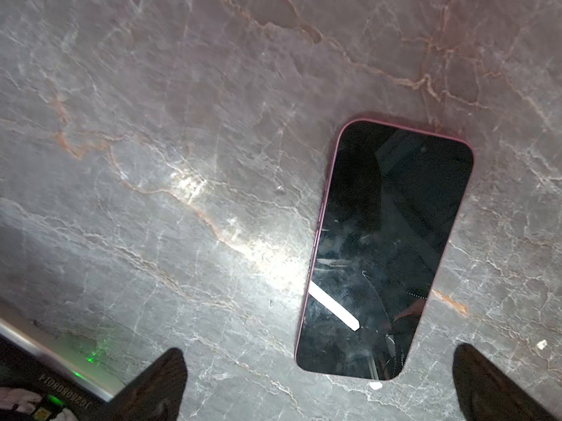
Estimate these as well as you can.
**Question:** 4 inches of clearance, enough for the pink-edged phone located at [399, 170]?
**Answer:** yes

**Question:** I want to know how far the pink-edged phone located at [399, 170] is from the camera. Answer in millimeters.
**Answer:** 137 millimeters

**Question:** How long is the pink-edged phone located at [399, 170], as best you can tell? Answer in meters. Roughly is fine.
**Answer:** 0.14 meters

